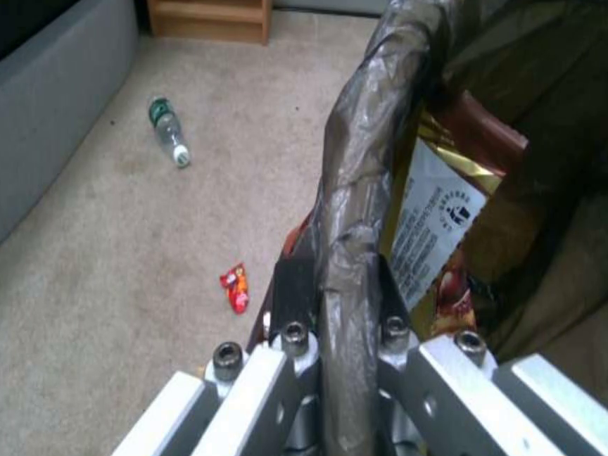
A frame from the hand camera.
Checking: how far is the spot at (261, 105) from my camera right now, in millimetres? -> 1025 mm.
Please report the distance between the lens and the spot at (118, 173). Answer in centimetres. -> 77.8 cm.
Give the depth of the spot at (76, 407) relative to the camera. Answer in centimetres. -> 46.8 cm.
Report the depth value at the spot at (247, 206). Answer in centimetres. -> 75.2 cm.
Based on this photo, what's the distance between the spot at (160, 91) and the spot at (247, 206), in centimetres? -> 48.1 cm.
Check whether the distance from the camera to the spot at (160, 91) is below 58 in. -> Yes.
